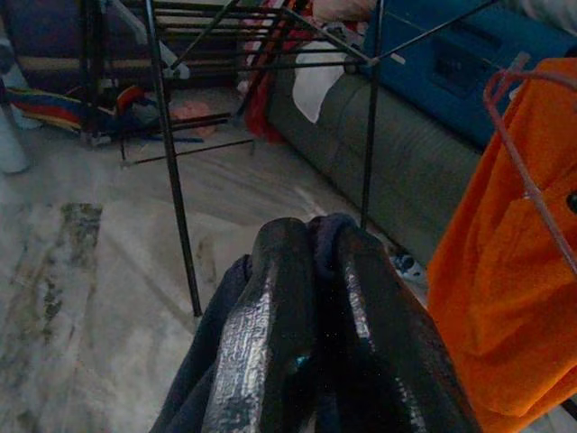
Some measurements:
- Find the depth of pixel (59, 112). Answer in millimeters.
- 1027 millimetres
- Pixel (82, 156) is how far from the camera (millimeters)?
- 1119 millimetres
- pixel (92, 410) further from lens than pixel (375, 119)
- No
